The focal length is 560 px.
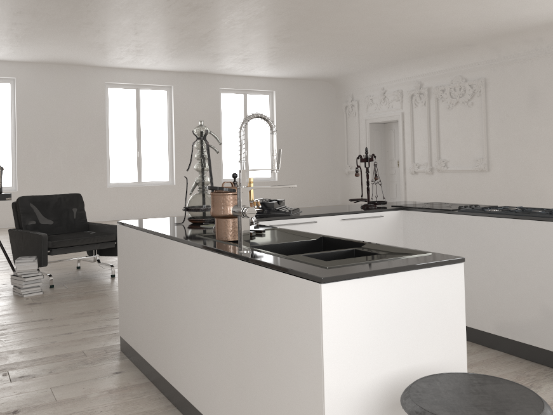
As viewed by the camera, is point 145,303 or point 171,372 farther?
point 145,303

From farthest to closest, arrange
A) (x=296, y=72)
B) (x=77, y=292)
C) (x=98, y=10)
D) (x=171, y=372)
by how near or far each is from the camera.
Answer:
(x=296, y=72) > (x=98, y=10) > (x=77, y=292) > (x=171, y=372)

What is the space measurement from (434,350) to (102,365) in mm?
2375

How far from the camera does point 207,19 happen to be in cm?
945

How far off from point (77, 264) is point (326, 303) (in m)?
6.02

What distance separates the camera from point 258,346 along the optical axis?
2155mm

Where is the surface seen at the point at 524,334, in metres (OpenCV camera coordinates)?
(1.53, 0.78, 3.59)

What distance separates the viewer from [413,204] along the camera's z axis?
4.70 m

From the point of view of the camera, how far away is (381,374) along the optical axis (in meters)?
1.91

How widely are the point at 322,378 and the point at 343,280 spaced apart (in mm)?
305

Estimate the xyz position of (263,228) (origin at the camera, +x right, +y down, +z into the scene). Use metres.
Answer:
(-0.08, 0.11, 3.20)

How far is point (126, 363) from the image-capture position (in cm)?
368

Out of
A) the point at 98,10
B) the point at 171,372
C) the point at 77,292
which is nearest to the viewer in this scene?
the point at 171,372

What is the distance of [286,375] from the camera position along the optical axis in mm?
1986

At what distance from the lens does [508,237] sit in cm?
362

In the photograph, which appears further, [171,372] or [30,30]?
[30,30]

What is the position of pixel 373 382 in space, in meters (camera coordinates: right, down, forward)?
(0.31, 0.57, 1.89)

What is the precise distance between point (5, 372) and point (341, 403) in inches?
102

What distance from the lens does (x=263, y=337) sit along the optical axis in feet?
6.96

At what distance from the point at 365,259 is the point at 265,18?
8.20 m

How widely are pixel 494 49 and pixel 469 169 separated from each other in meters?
2.75

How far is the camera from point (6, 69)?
1254 centimetres
